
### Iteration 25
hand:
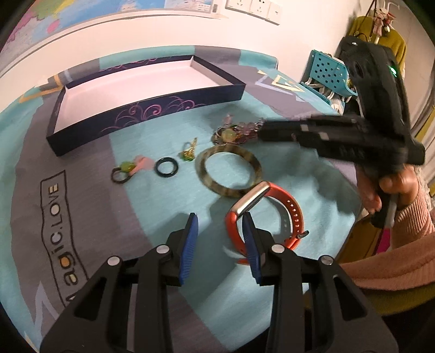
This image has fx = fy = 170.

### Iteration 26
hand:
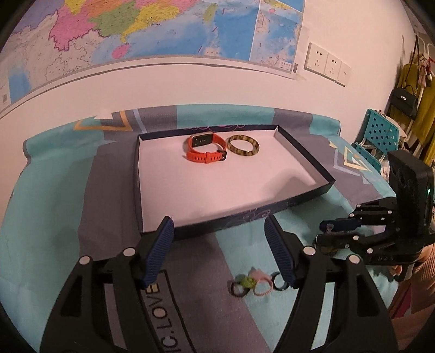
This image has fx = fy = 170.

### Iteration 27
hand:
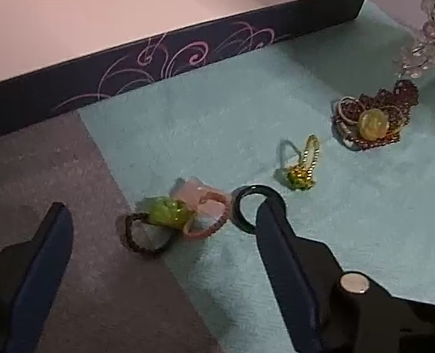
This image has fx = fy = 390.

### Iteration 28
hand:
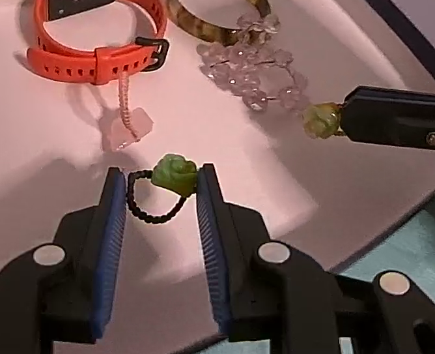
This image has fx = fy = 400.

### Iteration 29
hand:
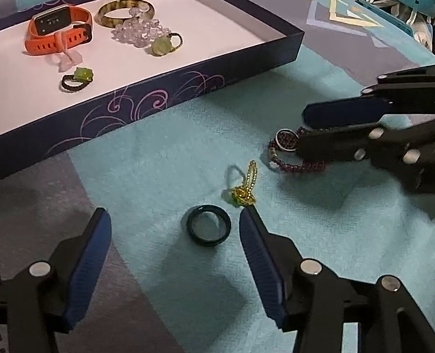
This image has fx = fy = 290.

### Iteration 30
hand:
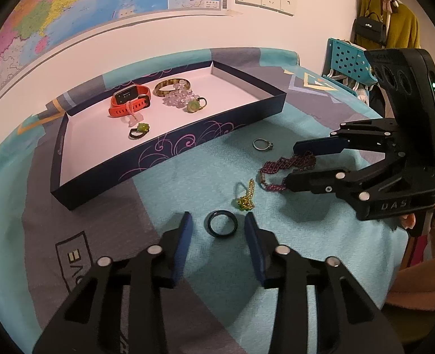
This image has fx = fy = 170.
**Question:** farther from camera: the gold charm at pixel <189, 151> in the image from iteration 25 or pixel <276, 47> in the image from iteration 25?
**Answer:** pixel <276, 47> in the image from iteration 25

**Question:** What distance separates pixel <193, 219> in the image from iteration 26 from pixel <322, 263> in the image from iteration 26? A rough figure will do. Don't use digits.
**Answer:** fifteen centimetres

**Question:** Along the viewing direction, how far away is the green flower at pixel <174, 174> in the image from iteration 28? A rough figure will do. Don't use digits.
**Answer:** thirteen centimetres

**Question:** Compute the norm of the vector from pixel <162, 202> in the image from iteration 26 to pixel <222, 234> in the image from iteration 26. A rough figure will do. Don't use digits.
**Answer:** nine centimetres

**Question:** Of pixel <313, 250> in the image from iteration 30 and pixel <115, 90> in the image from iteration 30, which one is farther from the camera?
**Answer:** pixel <115, 90> in the image from iteration 30

